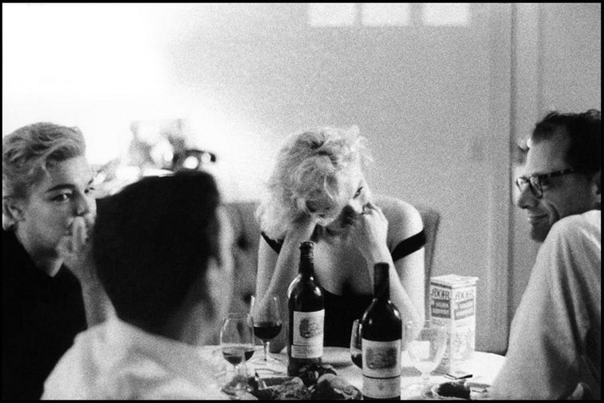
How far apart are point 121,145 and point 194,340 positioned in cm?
54

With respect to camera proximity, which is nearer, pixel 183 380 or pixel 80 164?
pixel 183 380

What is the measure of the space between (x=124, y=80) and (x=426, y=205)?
0.86m

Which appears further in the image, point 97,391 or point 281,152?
point 281,152

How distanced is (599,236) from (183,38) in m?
1.12

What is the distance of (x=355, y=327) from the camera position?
1.27m

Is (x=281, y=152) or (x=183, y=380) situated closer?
(x=183, y=380)

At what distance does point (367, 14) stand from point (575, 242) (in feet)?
2.56

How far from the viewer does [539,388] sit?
4.17 feet

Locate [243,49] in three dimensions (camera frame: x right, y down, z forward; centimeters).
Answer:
(-15, -40, 164)

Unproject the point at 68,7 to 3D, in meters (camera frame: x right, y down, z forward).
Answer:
(-0.62, -0.51, 1.64)

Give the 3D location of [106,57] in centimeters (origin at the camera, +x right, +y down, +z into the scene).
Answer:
(-52, -38, 164)

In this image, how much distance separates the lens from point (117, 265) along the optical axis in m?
1.61

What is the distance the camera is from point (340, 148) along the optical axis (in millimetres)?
1642

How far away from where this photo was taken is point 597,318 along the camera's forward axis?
4.35 ft

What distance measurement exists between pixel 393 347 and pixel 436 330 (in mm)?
104

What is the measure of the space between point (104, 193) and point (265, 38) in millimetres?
582

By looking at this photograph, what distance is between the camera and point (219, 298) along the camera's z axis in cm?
164

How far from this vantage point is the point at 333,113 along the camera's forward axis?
5.38 ft

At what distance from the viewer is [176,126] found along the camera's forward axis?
1.62m

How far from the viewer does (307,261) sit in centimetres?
141
